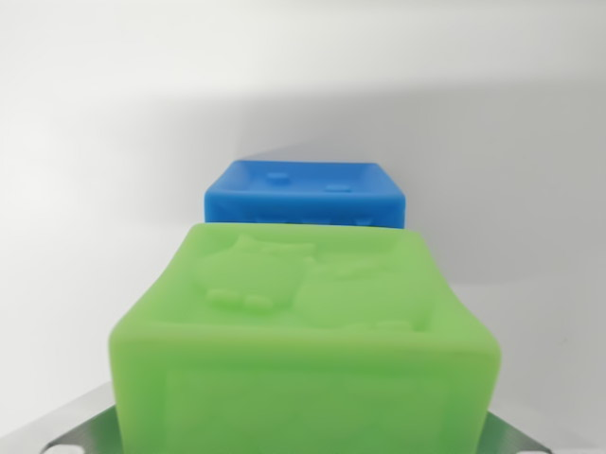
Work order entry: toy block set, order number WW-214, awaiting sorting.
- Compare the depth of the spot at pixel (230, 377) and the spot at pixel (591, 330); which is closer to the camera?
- The spot at pixel (230, 377)
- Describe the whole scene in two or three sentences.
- A light green block with raised shapes on its top face fills the lower middle of the view, and a blue block is partly hidden behind it. The background is a plain whitish-grey surface with soft shadows. Dark parts of a gripper show at the bottom on both sides of the green block.
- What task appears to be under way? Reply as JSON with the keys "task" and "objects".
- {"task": "handling blocks with a gripper, possibly to pick up, place or stack them", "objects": ["green block", "blue block"]}
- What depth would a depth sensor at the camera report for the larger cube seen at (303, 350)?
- Approx. 7.0 centimetres
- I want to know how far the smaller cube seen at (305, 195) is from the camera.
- Approx. 12.7 centimetres
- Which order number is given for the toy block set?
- WW-214
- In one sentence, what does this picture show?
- A bright green block with a raised pattern on its top sits in front of a blue block against a plain pale background, with gripper tips at the bottom edge.
